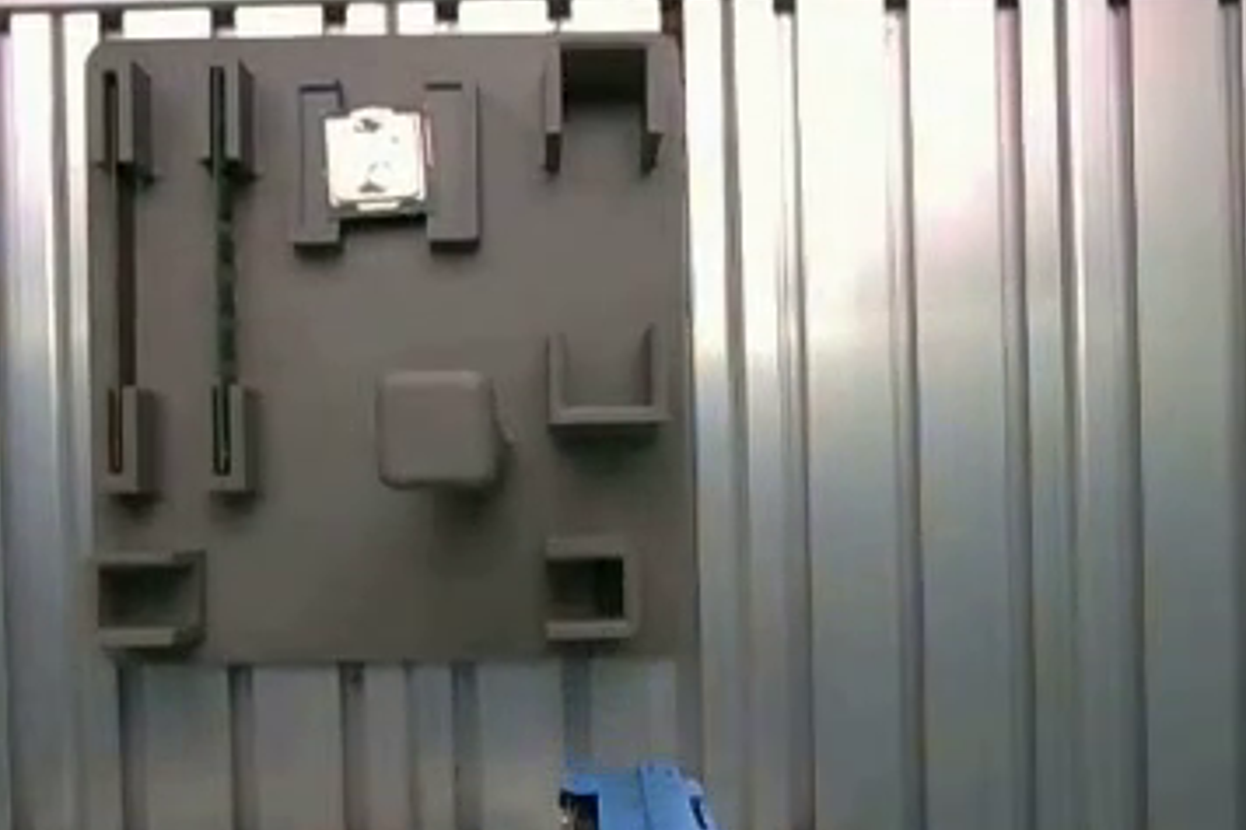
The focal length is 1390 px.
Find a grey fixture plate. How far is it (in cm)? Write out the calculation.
Pixel: (509, 295)
Edges: (380, 38), (395, 661)
Span in pixels = √((395 - 380)² + (661 - 38)²) = 623 px
Physical span ≈ 21.7 cm
Depth = focal length × physical span / span in pixels = 1390 × 21.7 / 623 = 48.4 cm
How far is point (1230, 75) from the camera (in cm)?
49.2
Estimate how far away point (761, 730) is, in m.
0.493
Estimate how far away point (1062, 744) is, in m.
0.495
